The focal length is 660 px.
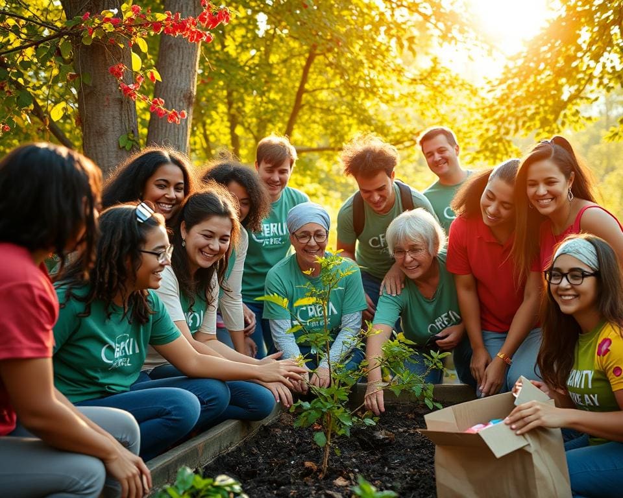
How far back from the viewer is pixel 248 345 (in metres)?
5.04

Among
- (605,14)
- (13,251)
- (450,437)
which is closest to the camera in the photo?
(13,251)

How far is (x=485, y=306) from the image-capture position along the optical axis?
14.8 ft

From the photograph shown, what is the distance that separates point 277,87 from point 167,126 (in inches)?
192

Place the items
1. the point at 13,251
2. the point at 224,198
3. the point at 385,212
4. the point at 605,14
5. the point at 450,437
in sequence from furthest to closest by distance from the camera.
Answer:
the point at 605,14 → the point at 385,212 → the point at 224,198 → the point at 450,437 → the point at 13,251

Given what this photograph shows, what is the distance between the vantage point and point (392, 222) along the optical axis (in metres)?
4.42

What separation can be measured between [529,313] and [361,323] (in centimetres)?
114

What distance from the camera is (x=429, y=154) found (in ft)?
18.6

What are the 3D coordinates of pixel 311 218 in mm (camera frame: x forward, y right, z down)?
(4430, -2, -206)

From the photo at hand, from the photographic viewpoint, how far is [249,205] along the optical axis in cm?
464

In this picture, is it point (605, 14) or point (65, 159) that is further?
point (605, 14)

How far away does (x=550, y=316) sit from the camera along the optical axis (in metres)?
3.27

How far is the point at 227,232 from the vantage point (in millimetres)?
3826

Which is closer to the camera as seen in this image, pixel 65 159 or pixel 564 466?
pixel 65 159

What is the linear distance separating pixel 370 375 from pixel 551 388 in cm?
106

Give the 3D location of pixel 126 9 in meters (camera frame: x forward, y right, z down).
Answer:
(3.88, -1.08, -1.40)

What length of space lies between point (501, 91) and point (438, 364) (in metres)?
6.35

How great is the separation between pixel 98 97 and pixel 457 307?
2.99 metres

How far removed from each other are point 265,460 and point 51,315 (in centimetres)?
177

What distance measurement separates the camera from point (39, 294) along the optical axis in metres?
2.11

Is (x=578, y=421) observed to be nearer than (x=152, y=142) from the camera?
Yes

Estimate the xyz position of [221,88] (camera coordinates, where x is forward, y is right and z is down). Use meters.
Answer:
(9.18, -1.24, -2.22)

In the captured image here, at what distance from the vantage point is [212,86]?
888cm
